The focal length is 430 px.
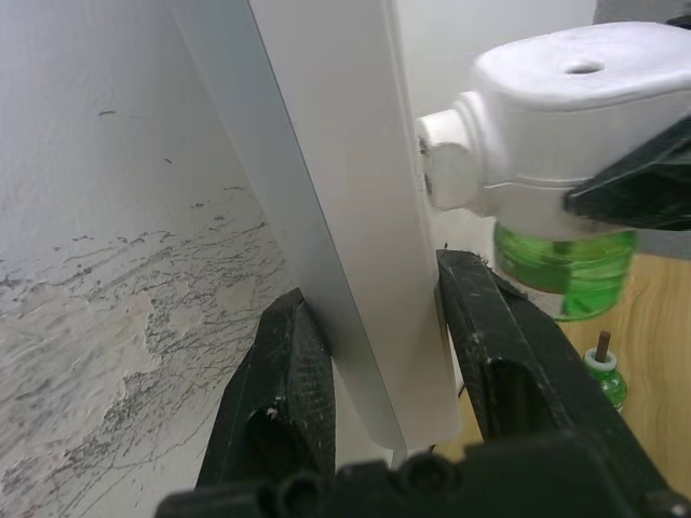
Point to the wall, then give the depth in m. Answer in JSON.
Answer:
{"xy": [97, 247], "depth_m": 0.113}

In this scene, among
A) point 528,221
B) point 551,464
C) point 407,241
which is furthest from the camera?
point 528,221

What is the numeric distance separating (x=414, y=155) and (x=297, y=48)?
0.084ft

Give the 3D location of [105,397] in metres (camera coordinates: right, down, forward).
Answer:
(-0.071, 0.041, 0.126)

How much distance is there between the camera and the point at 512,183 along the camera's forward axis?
108 millimetres

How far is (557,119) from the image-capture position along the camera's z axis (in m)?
0.095

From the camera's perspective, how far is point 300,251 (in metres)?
0.081

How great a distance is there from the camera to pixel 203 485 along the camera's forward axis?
61 mm

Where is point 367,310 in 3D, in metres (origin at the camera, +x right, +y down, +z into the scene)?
(0.004, 0.010, 0.085)

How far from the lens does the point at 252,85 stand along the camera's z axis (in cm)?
6.6

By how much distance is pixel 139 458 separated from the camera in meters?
0.140

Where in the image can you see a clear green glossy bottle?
(564, 268)

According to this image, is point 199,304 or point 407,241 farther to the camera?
point 199,304

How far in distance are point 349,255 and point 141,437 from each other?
0.109 m

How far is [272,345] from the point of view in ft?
0.252

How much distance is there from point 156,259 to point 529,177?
0.351ft

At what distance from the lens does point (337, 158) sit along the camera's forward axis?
0.232ft

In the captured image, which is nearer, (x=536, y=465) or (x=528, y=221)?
(x=536, y=465)
